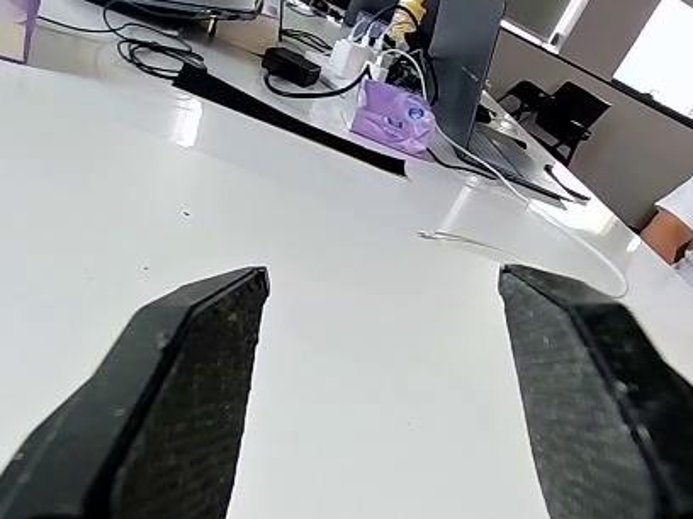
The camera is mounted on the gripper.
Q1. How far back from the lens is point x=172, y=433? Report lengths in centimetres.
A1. Its depth is about 6.4cm.

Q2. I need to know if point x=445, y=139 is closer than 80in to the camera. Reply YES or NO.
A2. YES

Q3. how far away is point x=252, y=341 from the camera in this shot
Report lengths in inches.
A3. 3.8in from the camera.

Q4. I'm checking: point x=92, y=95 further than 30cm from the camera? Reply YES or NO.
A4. YES

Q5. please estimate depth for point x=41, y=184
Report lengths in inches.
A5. About 13.0in.

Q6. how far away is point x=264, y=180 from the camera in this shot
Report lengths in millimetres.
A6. About 468mm from the camera.

